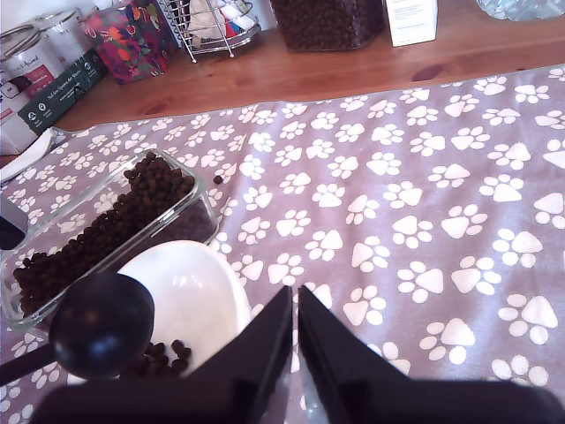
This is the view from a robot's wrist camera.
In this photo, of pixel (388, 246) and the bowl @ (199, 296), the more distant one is pixel (388, 246).
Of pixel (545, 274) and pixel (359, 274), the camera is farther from pixel (359, 274).
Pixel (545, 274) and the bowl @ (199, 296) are 225mm apart.
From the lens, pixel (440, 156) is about 364mm away.
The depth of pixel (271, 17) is 699mm.
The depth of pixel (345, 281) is 304mm.
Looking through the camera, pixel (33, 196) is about 554mm away.
